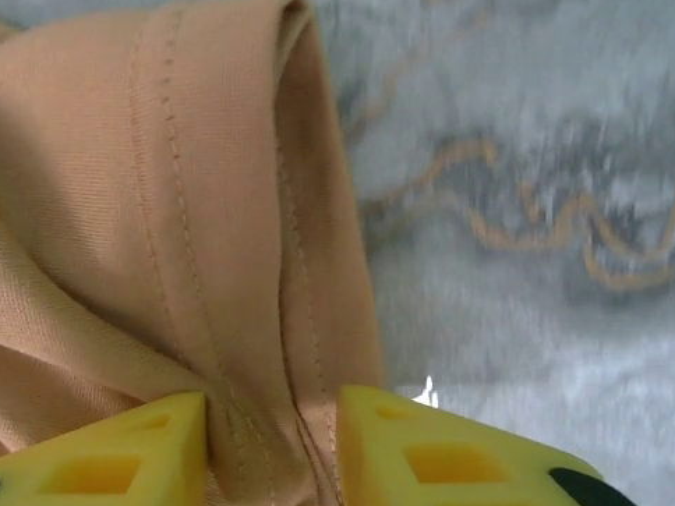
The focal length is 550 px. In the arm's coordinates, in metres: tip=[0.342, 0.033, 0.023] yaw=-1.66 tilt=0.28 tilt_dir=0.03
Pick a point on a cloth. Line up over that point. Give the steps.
Cloth: pixel (88, 218)
Where the gripper would land: (271, 414)
Offset right in the image ≈ -0.027 m
Offset up in the image ≈ 0.036 m
Image right, in the arm's axes = (cos(yaw), sin(yaw)) = (cos(-1.66), sin(-1.66)) = (-0.089, -0.996)
Image up, in the arm's axes = (-sin(yaw), cos(yaw)) = (0.996, -0.089)
Move = offset right · image right + offset up · image up = -0.027 · (-0.089, -0.996) + 0.036 · (0.996, -0.089) = (0.038, 0.024) m
Target = tip + move = (0.342, 0.033) + (0.038, 0.024) = (0.380, 0.057) m
Length of the move = √(0.038² + 0.024²) = 0.045 m
Lined up already (within 0.02 m)? 0.045 ≥ 0.02, so no
